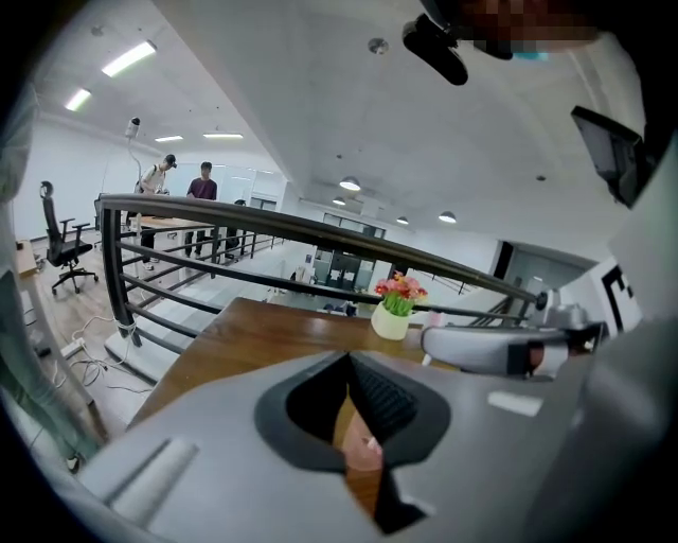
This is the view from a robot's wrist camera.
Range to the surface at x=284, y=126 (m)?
1.965 m
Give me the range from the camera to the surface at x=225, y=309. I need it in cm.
38.3 cm
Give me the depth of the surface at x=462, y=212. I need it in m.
4.487 m
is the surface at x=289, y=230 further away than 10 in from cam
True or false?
true
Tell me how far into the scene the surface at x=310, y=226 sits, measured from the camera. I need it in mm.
491 mm
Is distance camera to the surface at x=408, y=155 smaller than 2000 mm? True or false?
false
